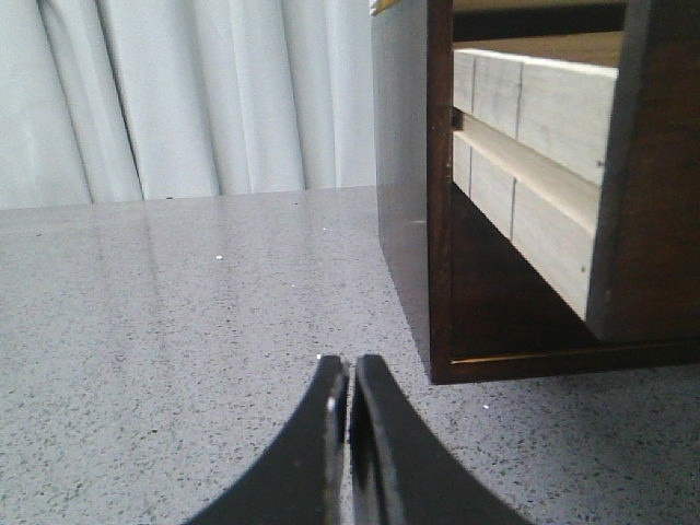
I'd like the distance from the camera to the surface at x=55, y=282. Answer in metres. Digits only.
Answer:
0.494
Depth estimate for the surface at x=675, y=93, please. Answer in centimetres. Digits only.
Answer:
10.8
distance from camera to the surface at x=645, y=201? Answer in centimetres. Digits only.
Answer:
11.6
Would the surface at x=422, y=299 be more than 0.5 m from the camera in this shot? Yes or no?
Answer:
No
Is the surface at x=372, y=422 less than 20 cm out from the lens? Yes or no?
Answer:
Yes
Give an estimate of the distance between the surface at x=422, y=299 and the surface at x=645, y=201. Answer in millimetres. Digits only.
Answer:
193
